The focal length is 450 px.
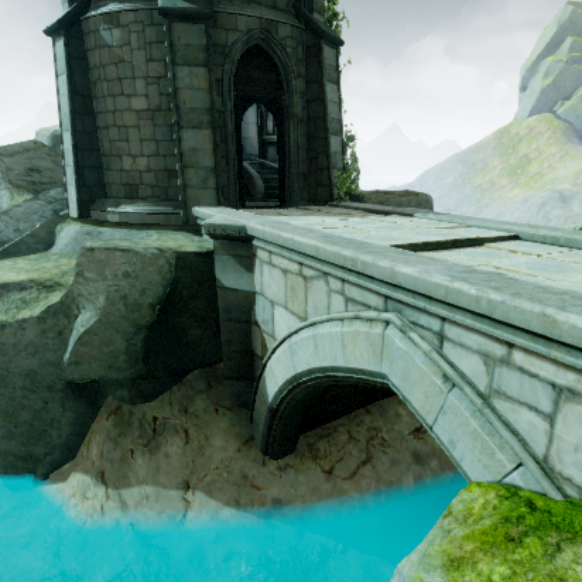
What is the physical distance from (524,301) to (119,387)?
783cm

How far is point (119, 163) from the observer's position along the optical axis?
1176 centimetres

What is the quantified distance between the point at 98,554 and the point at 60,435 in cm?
256

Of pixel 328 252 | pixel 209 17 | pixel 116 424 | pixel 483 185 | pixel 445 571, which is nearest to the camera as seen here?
pixel 445 571

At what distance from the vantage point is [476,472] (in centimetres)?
359

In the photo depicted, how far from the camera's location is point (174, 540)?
25.5 ft

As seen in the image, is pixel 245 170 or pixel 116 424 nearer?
pixel 116 424

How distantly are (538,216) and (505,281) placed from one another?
43.7 m

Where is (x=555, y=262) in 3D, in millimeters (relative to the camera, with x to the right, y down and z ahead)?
(3277, -343, 5432)

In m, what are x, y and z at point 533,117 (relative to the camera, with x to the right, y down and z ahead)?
(31.96, -22.39, 60.32)

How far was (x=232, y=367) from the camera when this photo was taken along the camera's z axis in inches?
351

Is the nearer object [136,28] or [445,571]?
[445,571]

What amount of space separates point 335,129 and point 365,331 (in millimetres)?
8623

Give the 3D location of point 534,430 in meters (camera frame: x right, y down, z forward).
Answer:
(1.84, 1.05, 3.18)

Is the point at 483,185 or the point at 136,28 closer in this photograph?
the point at 136,28

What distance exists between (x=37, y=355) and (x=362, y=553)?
7179mm

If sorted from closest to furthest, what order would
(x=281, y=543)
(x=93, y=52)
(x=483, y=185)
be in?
(x=281, y=543) < (x=93, y=52) < (x=483, y=185)

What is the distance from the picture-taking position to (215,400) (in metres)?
9.26

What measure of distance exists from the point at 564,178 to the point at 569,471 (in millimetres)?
50119

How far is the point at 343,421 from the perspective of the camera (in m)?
9.40

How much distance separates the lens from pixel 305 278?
632cm

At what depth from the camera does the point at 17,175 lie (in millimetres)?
14474

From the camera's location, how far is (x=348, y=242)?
18.7 feet
